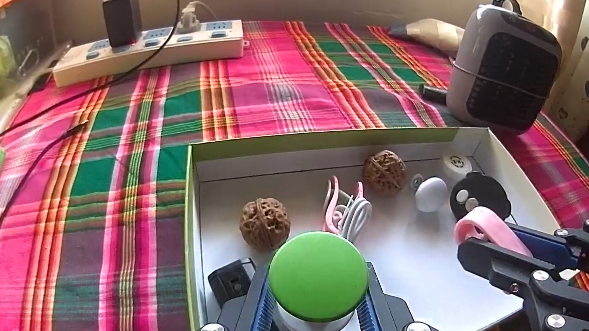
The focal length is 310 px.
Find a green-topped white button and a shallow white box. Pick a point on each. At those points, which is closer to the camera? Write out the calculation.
Green-topped white button: at (318, 284), depth ≈ 9.9 cm
Shallow white box: at (348, 142), depth ≈ 20.9 cm
Compare the depths: 9.9 < 20.9
Answer: green-topped white button
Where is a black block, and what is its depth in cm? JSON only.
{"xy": [234, 281], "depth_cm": 14.1}
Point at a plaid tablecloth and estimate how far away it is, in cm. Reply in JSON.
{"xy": [114, 204], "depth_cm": 18.3}
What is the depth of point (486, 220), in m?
0.139
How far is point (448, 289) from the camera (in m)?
0.174
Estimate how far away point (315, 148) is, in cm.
20.6
